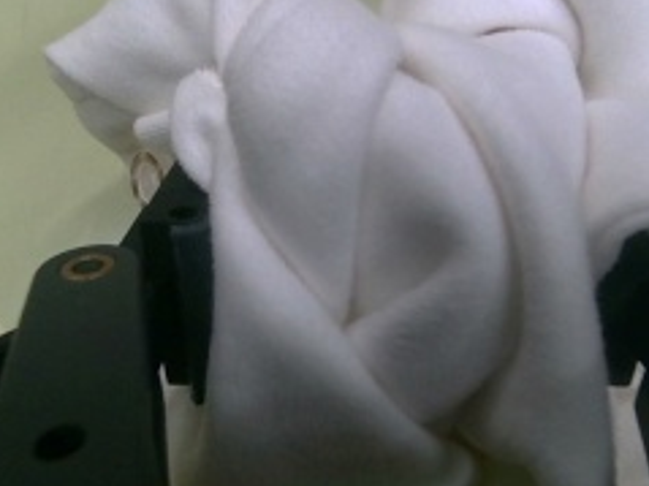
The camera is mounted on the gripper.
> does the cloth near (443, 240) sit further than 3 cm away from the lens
yes
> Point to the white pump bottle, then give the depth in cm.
white pump bottle not found
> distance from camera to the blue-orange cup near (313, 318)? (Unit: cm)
blue-orange cup not visible
